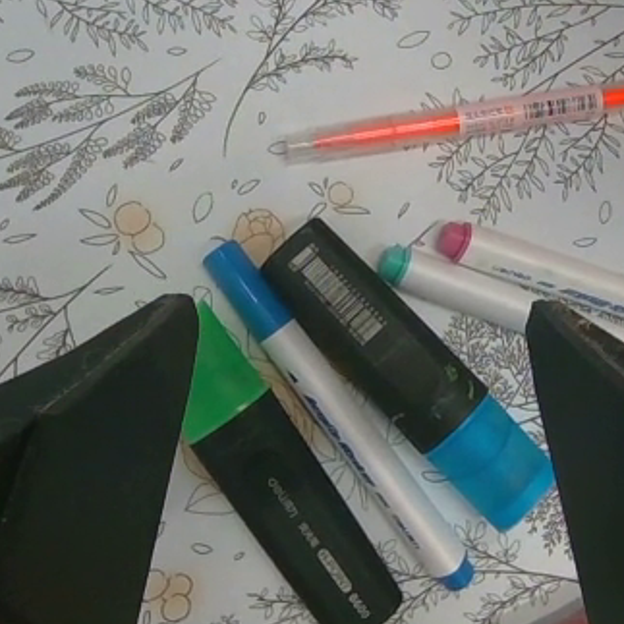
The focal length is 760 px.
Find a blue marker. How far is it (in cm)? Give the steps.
Location: (325, 391)
Edge pixels: (217, 248), (465, 585)
Apparent span = √((465 − 217)² + (585 − 248)²) = 418 px
Real span ≈ 12.3 cm
Distance = focal length × real span ÷ apparent span = 760 × 12.3 ÷ 418 = 22.4 cm
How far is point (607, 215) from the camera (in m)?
0.248
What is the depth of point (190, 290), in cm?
22.9
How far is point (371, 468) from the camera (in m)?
0.221
